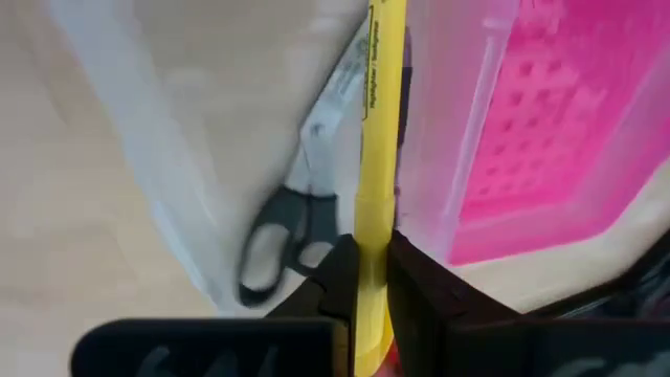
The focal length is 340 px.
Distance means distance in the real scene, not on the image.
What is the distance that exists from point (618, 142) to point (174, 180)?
0.291 meters

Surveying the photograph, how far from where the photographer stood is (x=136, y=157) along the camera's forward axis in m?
0.134

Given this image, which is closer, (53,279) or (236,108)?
(236,108)

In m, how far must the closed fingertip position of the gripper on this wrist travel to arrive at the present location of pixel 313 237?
0.080

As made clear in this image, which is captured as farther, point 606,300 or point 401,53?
point 606,300

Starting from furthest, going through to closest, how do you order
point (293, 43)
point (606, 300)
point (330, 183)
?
point (606, 300) > point (330, 183) > point (293, 43)

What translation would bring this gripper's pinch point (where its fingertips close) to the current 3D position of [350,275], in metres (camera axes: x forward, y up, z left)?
(-0.033, -0.001, 0.008)

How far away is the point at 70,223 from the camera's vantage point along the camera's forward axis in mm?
143

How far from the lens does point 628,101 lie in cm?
22.0

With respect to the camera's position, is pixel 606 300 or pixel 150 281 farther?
pixel 606 300

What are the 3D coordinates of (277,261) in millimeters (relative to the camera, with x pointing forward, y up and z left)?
(195, -41, 34)

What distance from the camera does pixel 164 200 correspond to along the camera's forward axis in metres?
0.150

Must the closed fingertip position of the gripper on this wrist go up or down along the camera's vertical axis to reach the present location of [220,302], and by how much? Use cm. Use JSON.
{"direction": "down", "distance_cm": 5.1}

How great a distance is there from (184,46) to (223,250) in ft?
0.346

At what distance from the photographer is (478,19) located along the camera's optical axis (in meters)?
0.145

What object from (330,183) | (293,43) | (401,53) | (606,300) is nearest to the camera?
(401,53)

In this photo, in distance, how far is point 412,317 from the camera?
7.4 cm

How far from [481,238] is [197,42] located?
226 mm

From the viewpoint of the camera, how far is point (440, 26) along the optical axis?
14.1 centimetres

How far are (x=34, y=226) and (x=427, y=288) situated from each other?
0.523 feet

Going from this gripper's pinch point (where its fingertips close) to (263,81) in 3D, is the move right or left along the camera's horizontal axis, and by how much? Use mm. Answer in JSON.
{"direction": "left", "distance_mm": 39}

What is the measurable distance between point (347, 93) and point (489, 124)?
0.091 meters

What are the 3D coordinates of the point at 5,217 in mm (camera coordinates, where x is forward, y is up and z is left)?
(132, -11, 130)

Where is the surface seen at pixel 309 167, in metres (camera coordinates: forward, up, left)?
(0.165, 0.011, 0.014)

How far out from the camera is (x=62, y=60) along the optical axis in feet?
0.349

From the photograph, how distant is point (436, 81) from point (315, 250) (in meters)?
0.109

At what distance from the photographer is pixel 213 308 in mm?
213
